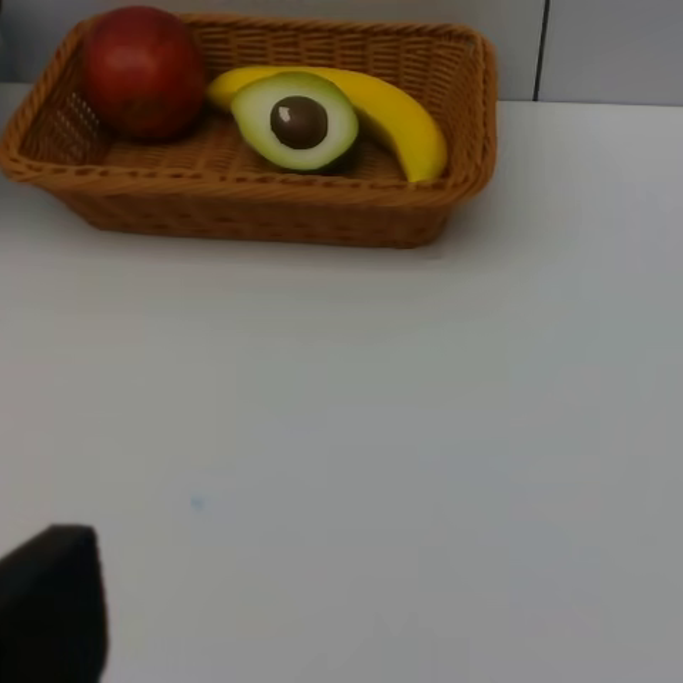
The tan basket located at column 198, row 185, relative to the gripper: left side or right side? left
Distance from the jaw tips to the tan basket located at column 198, row 185 along the approach axis? Answer in cm. Just the number. 38.7
